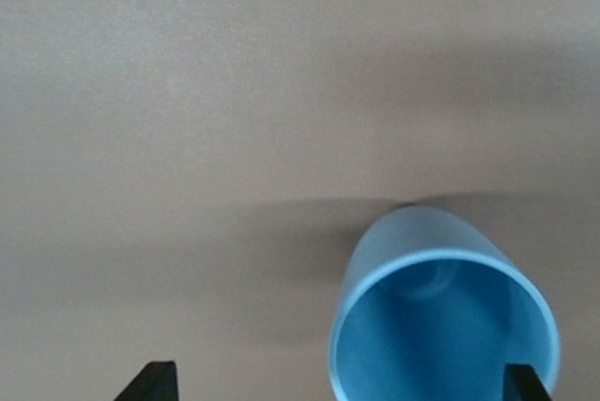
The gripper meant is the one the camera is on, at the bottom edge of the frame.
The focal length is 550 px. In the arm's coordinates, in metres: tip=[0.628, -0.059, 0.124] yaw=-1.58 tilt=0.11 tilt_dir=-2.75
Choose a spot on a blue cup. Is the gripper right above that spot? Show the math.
Blue cup: pixel (438, 310)
Where the gripper would land: (340, 377)
Offset right in the image ≈ 0.044 m
Offset up in the image ≈ -0.017 m, ignoring height (the point only appears above the landing spot because of the viewpoint)
Image right, in the arm's axes = (cos(yaw), sin(yaw)) = (cos(-1.58), sin(-1.58)) = (-0.009, -1.000)
Image up, in the arm's axes = (-sin(yaw), cos(yaw)) = (1.000, -0.009)
Move = offset right * image right + offset up * image up = 0.044 * (-0.009, -1.000) + (-0.017) * (1.000, -0.009) = (-0.017, -0.044) m
Target = tip + move = (0.628, -0.059) + (-0.017, -0.044) = (0.611, -0.103) m
Distance to move = sqrt((-0.017)^2 + (-0.044)^2) = 0.047 m
Lined up (within 0.02 m)? 0.047 >= 0.02, so no
